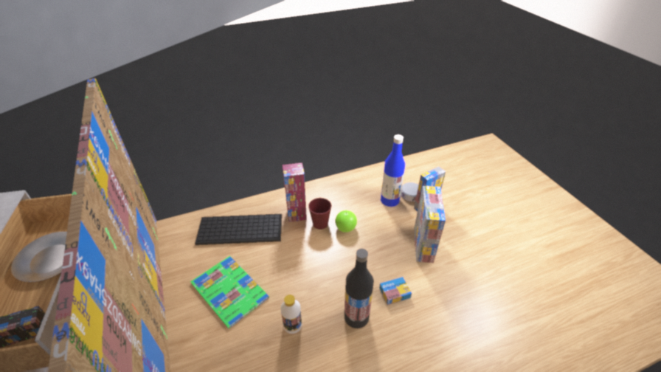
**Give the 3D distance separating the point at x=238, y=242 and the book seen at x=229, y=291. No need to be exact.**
About 20 cm apart.

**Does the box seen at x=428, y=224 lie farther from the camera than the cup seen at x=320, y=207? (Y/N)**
N

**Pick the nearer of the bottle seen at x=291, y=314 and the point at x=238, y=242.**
Looks like the bottle seen at x=291, y=314.

